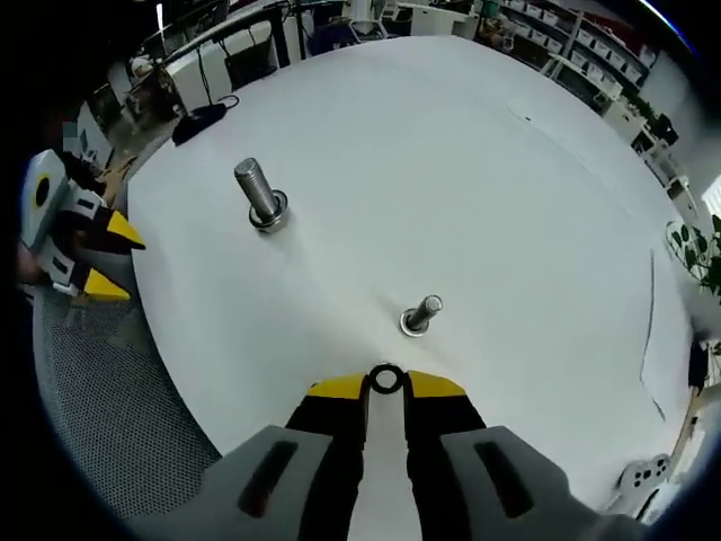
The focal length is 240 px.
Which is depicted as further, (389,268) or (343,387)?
(389,268)

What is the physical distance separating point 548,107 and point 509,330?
1.789ft

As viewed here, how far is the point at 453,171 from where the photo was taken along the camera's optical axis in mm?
225

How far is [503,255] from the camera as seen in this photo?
190 mm

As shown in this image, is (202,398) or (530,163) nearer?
(202,398)

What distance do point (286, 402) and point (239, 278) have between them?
0.352 feet

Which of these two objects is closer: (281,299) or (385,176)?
(281,299)

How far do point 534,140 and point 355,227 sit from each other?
1.051ft

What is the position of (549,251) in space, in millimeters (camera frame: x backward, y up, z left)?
(-193, 17, -176)

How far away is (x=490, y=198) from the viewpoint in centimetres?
21.4

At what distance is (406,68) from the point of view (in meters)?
0.346

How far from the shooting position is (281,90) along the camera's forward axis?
0.308m

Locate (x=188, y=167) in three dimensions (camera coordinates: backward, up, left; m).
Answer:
(-0.238, 0.144, 0.265)

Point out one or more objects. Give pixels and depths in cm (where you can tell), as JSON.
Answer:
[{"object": "thicker bolt", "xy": [261, 194], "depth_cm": 15.9}, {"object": "thin threaded stud", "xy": [420, 316]}, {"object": "small washer", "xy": [386, 380], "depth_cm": 14.9}]

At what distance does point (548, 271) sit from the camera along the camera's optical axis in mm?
186

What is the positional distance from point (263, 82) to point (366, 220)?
0.427 meters

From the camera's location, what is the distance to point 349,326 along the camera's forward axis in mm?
166

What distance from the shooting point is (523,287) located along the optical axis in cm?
17.9
